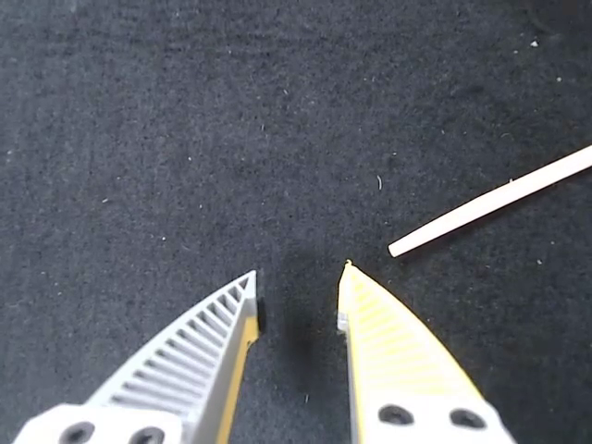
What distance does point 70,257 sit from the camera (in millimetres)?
143

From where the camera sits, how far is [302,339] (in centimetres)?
13.5

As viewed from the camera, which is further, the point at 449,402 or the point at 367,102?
the point at 367,102

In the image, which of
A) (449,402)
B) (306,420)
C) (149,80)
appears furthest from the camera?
(149,80)

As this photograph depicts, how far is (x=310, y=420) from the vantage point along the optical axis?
0.131 metres

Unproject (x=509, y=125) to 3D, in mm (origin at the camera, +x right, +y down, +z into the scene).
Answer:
(75, -31, 141)

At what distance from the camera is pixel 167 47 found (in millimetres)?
153

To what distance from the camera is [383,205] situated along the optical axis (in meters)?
0.139

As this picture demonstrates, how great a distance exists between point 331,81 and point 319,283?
70 millimetres

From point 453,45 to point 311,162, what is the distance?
6.4 centimetres

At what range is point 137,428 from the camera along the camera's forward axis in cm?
6.9

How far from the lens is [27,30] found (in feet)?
0.515

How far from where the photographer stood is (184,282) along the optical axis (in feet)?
0.457

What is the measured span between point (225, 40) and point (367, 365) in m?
0.121

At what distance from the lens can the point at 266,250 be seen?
0.457ft

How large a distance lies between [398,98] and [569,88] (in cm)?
5.7

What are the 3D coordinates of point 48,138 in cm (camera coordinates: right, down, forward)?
(-8.4, -2.8, 15.0)

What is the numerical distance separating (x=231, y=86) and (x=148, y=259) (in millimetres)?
67

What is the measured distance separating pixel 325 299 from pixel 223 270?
0.114ft

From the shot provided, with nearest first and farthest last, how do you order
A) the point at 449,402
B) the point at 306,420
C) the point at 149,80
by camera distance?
the point at 449,402
the point at 306,420
the point at 149,80

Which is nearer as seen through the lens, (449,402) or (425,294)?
(449,402)

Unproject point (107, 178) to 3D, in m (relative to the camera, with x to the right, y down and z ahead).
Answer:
(-0.062, -0.013, 0.146)

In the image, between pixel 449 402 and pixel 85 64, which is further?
pixel 85 64
